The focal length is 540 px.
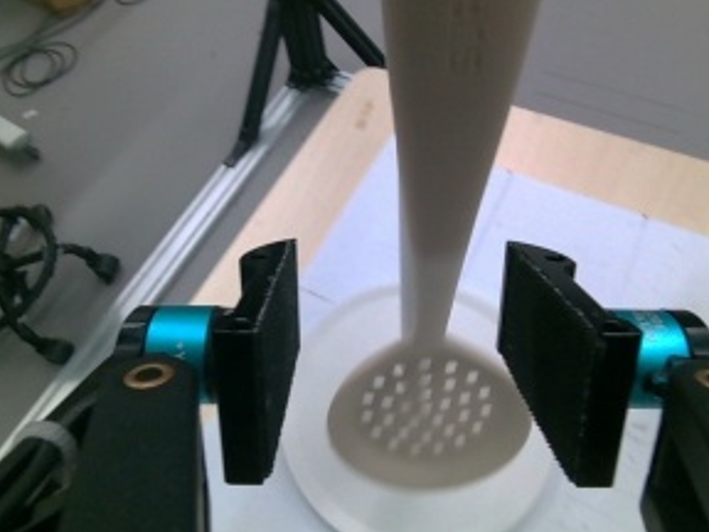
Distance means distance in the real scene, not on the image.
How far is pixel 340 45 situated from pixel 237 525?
1.49 metres

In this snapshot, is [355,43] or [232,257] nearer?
[232,257]

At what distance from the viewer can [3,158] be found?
147.9 cm

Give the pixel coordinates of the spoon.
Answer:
(432,412)

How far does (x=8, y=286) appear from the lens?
3.749 ft

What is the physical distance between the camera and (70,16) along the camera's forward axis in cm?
177.2

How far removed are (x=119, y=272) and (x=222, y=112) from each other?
1.774ft

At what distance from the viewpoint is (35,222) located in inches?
47.94

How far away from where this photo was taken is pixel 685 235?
46.6 cm

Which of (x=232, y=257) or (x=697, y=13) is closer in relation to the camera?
(x=232, y=257)

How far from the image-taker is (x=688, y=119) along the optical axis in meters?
1.38

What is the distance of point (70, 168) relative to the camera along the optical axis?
56.79 inches

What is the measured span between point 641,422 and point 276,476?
0.27 metres

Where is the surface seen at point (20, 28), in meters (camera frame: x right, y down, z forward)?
(-1.124, -0.801, 1.766)

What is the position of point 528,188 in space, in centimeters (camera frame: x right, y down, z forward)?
(16.4, -7.3, 50.4)

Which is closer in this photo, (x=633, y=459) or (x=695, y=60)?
(x=633, y=459)

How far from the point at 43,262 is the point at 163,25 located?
0.96 metres

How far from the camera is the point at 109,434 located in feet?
0.19
